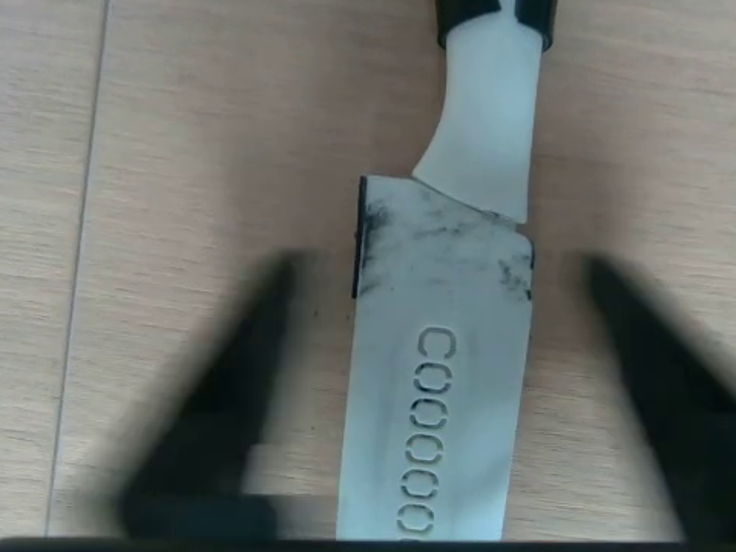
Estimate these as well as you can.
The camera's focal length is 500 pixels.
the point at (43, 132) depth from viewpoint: 0.136 m.
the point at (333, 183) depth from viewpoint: 0.131 m.
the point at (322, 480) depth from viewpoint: 0.137 m.
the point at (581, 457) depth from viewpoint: 0.129 m.
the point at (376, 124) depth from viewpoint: 0.130 m.
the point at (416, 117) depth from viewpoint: 0.130 m.
